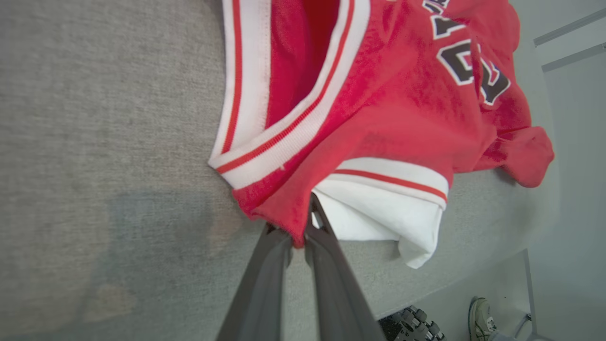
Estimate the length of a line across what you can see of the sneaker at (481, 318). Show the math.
Real size ≈ 8.7 cm
Endpoints: (468, 318), (493, 318)
Size in the image = 493 − 468 = 25 px
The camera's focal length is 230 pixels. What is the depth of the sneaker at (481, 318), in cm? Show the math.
Depth = focal length × real size ÷ size in the image = 230 × 8.7 ÷ 25 = 80.0 cm
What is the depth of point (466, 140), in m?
0.144
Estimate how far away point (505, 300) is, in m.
1.040
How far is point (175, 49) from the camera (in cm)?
10.8
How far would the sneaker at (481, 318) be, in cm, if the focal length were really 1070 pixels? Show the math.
Depth = focal length × real size ÷ size in the image = 1070 × 8.7 ÷ 25 = 372.4 cm
